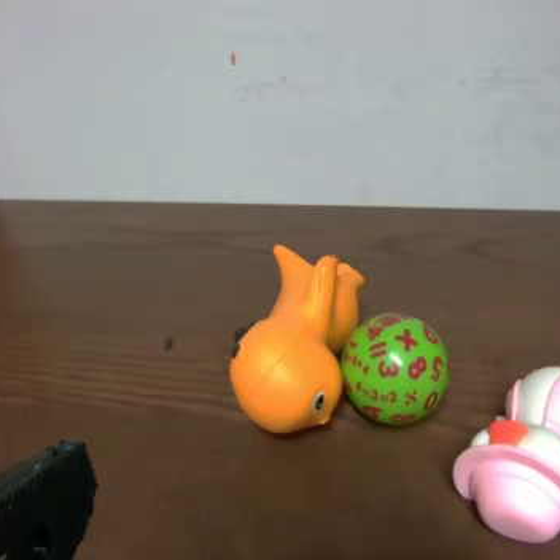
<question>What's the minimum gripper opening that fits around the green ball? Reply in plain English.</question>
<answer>About 62 mm across.</answer>
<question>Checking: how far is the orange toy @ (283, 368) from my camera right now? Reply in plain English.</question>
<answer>Around 295 mm.</answer>
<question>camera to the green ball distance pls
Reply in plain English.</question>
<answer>About 296 mm.</answer>
